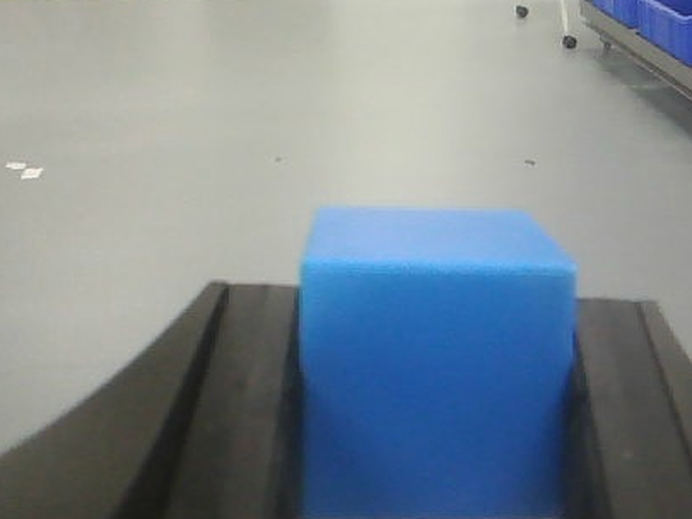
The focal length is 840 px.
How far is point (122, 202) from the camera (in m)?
2.19
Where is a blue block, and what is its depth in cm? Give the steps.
Location: (438, 311)
Edge pixels: (301, 364), (571, 364)
Size in pixels = 571 - 301 = 270 px
Actual size ~ 3.3 cm
Distance from the camera = focal length * actual size / size in pixels = 840 * 3.3 / 270 = 10.3 cm
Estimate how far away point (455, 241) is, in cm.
10.4
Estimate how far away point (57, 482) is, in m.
0.07
